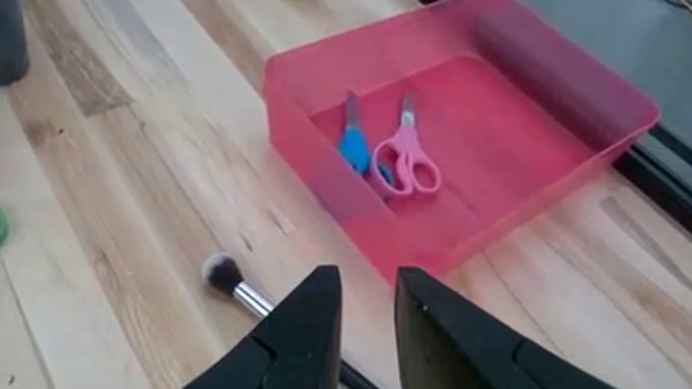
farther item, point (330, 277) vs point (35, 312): point (35, 312)
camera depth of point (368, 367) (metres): 0.345
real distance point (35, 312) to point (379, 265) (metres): 0.213
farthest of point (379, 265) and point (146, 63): point (146, 63)
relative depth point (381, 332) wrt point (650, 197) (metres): -0.120
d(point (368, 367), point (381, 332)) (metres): 0.026
